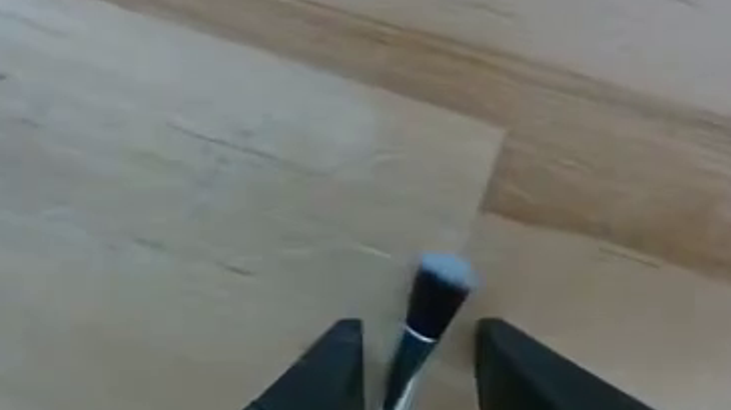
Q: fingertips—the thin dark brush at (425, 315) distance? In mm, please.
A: 6mm
